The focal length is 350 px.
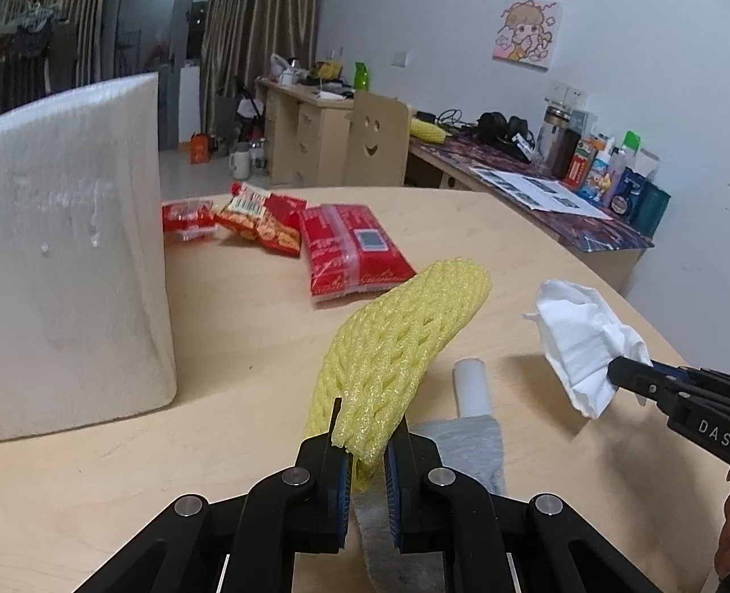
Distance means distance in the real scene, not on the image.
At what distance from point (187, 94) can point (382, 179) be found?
2.94m

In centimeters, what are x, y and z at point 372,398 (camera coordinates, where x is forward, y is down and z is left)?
(9.3, 2.8, -0.2)

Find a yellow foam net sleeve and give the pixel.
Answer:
(404, 332)

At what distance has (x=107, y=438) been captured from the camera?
5.52 inches

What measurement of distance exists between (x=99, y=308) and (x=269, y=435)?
0.348 ft

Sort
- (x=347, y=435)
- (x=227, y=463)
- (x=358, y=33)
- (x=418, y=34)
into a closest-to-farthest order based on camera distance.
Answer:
(x=347, y=435), (x=227, y=463), (x=418, y=34), (x=358, y=33)

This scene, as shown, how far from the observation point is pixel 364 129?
958 mm

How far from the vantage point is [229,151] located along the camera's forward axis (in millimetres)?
2744

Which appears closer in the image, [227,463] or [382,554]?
[382,554]

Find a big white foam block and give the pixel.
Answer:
(40, 269)

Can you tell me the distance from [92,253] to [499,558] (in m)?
0.15

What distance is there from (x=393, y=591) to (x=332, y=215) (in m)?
0.28

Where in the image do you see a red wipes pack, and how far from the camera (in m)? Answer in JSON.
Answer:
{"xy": [353, 249], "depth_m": 0.262}

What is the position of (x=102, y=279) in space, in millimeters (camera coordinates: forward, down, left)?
(107, -8, 101)

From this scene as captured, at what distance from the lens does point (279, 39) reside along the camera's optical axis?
102.45 inches

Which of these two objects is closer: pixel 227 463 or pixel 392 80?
pixel 227 463

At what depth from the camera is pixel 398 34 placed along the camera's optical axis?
164.4 centimetres

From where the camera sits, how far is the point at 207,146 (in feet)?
8.55

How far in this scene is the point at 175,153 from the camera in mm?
2835

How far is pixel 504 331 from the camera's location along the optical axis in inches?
10.77
